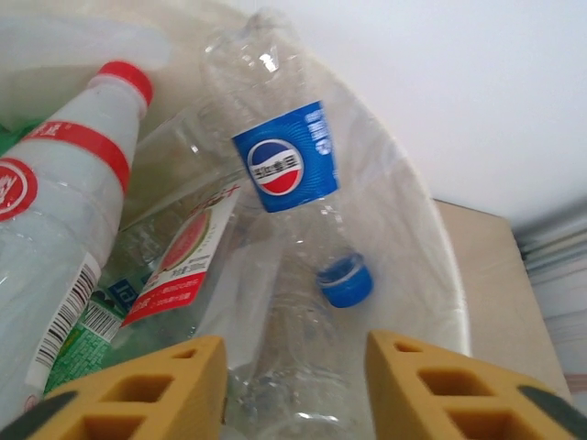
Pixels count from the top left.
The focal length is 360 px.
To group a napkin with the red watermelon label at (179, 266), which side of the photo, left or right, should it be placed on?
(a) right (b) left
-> b
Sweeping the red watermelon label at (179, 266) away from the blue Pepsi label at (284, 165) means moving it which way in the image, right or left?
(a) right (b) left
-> b
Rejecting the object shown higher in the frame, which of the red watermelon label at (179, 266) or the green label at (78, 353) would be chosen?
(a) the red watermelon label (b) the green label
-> b
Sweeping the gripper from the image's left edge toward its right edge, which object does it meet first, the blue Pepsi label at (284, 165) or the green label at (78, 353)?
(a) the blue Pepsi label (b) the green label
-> b
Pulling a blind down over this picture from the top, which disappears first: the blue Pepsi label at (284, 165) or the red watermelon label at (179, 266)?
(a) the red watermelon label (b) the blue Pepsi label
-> b
